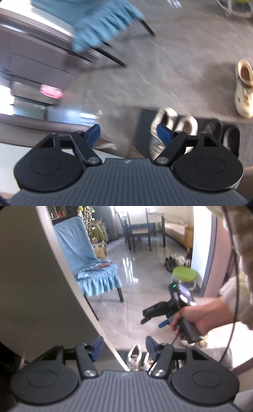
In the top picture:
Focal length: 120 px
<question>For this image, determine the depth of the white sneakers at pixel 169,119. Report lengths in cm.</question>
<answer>49.3 cm.</answer>
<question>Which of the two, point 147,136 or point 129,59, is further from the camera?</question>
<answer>Point 129,59.</answer>
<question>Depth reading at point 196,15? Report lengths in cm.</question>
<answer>53.1 cm.</answer>
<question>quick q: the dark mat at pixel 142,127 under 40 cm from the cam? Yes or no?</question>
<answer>No.</answer>
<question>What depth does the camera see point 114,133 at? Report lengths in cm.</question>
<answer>75.2 cm.</answer>
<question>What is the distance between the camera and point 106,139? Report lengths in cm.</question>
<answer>78.7 cm.</answer>
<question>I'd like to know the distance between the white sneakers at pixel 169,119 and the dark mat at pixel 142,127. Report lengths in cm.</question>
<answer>19.1 cm.</answer>
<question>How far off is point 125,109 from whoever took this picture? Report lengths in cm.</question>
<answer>73.7 cm.</answer>
